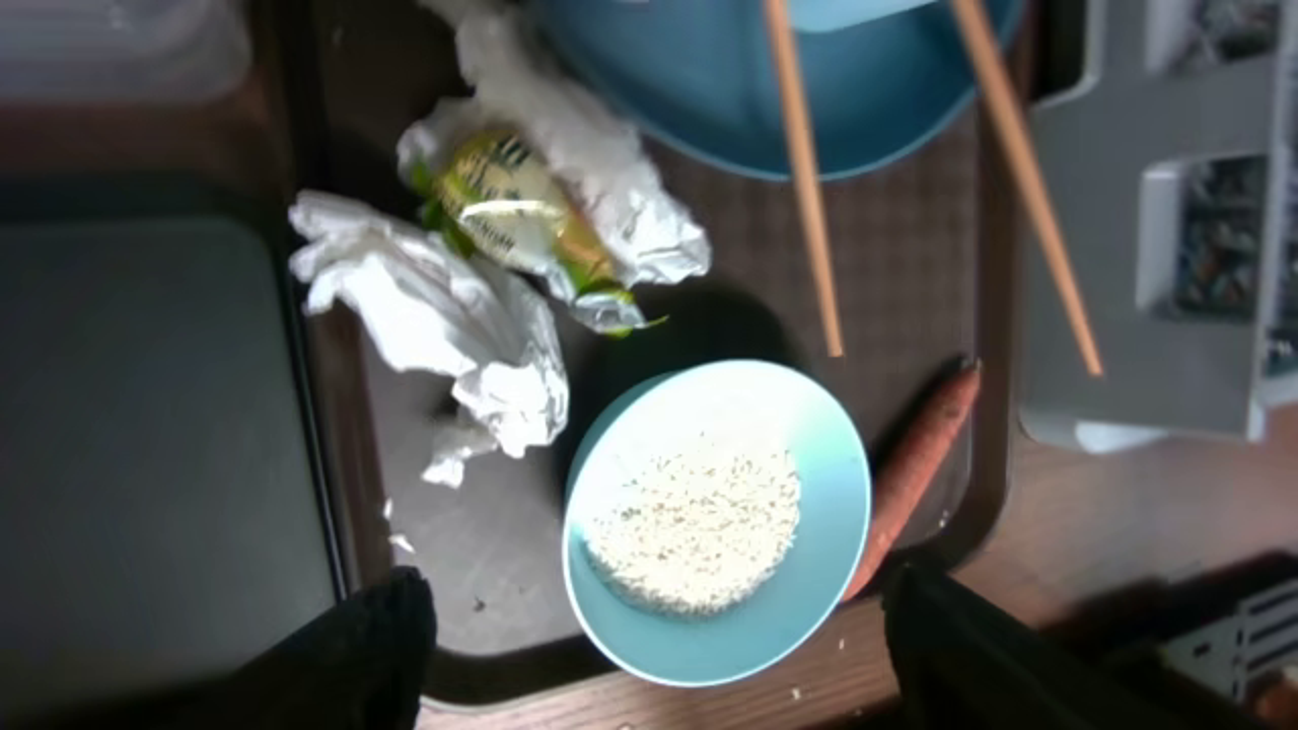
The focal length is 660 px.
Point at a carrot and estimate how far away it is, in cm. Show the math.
Position in the image: (923, 477)
Edges: (884, 466), (926, 490)
Apparent span = sqrt((926 - 884)**2 + (490 - 466)**2) = 48 px
Physical span ~ 2.1 cm
Distance from the camera = focal length * physical span / apparent span = 660 * 2.1 / 48 = 28.9 cm
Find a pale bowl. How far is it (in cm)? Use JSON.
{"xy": [714, 516], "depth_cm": 26.8}
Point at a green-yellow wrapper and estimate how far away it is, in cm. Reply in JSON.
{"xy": [516, 203], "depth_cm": 19.2}
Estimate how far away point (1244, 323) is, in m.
0.239
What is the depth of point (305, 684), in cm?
6.3
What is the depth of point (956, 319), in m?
0.313
